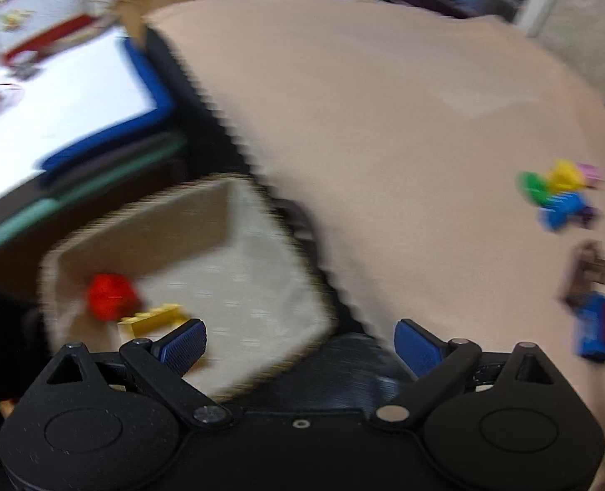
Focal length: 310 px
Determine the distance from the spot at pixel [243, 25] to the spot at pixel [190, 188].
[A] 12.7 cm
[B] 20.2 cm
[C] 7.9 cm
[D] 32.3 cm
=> D
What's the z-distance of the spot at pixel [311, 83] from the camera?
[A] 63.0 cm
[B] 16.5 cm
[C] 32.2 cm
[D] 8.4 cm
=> C
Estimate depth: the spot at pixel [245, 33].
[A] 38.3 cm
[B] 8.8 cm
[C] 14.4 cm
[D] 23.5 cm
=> A
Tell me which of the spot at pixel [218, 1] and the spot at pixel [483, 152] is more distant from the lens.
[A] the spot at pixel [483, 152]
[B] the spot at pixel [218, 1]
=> B
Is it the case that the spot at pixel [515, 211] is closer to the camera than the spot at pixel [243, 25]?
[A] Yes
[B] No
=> A
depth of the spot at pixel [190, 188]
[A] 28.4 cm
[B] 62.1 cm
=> A
